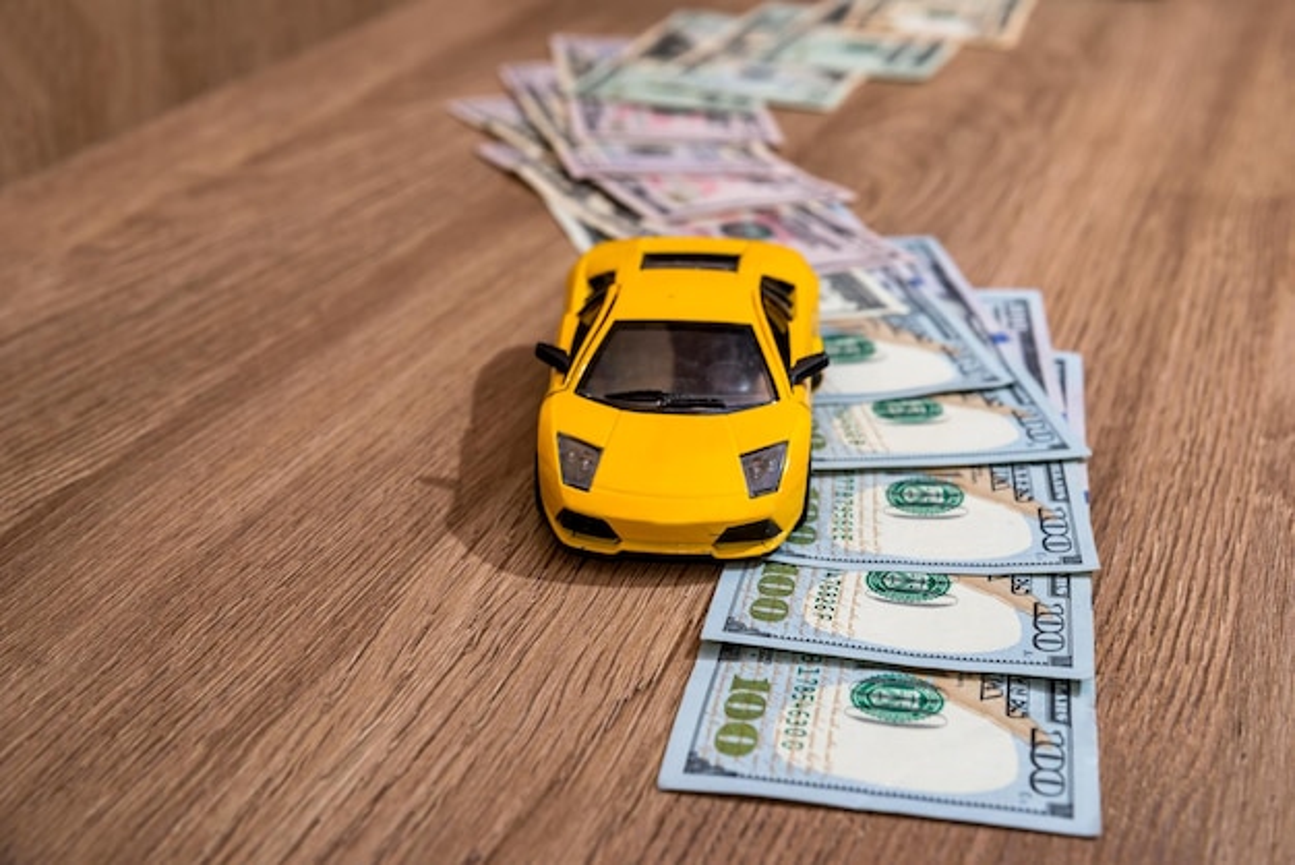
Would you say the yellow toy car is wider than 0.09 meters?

No.

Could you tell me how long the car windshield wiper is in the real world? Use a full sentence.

Based on the photo, the length of the car windshield wiper is estimated at 0.022 meters.

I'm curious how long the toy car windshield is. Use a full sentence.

Judging from the image, the toy car windshield is about 0.033 meters long.

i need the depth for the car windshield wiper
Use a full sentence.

The distance from the camera to the car windshield wiper is 0.379 meters.

